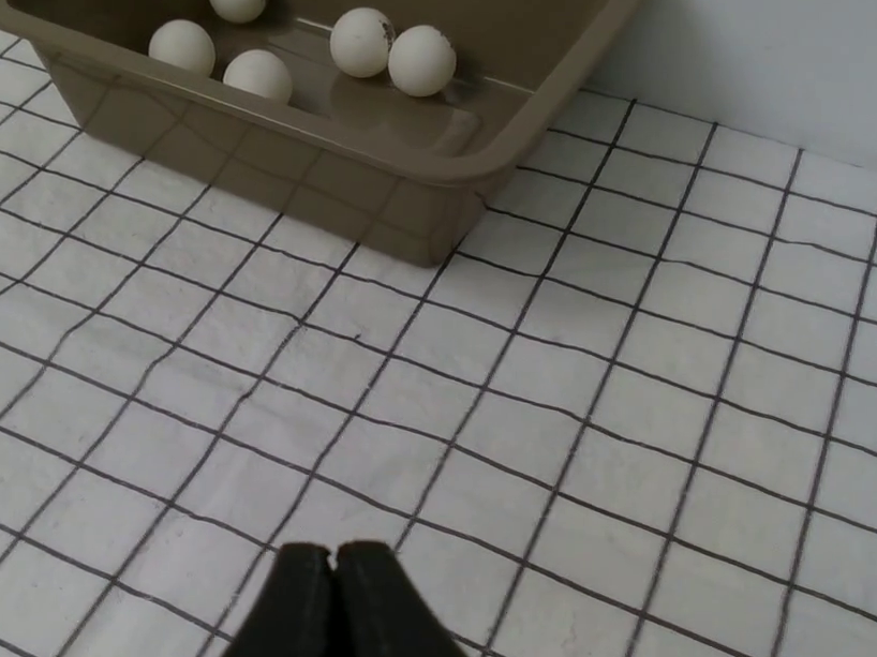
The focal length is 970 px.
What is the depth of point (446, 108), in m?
0.60
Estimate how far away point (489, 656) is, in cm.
37.2
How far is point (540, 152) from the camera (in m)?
0.57
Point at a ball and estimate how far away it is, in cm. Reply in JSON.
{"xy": [424, 53], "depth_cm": 58.1}
